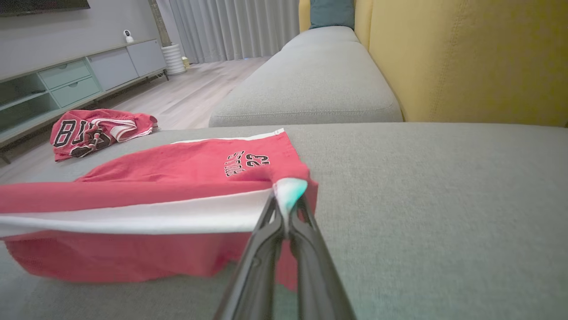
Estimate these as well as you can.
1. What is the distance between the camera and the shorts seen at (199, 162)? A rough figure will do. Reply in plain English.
The camera's distance to the shorts seen at (199, 162) comes out to 0.31 m.
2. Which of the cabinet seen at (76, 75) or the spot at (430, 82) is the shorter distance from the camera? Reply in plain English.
Between the cabinet seen at (76, 75) and the spot at (430, 82), the one that comes first in depth is the spot at (430, 82).
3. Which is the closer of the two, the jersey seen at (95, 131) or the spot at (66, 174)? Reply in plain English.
Of the jersey seen at (95, 131) and the spot at (66, 174), the lower depth value goes to the spot at (66, 174).
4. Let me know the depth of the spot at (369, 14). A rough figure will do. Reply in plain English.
The distance between the lens and the spot at (369, 14) is 1.27 m.
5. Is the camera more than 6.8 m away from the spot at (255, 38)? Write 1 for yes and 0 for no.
0
